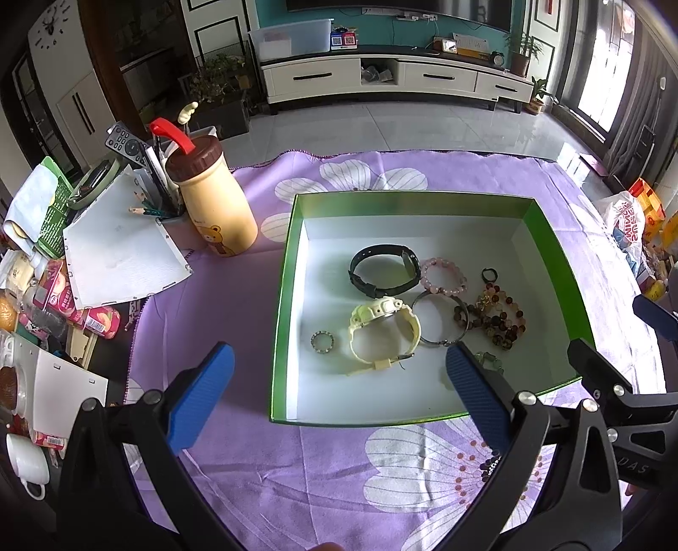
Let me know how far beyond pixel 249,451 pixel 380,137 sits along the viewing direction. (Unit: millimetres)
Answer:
~1075 mm.
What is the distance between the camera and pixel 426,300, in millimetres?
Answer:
~257 mm.
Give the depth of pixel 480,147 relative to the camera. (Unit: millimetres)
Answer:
~1210 mm.
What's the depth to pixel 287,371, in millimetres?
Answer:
~187 mm.
